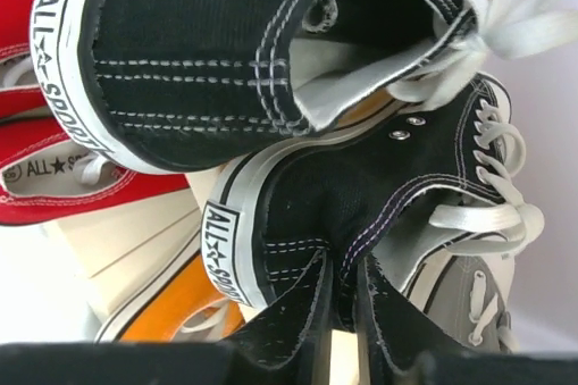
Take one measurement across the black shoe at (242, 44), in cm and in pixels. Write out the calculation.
Physical span ≈ 12.4 cm
Endpoints: (36, 63), (470, 24)
Apparent span = √((470 − 36)² + (63 − 24)²) = 436 px
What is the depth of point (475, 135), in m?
0.20
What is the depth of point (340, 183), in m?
0.15
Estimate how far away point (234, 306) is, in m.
0.37
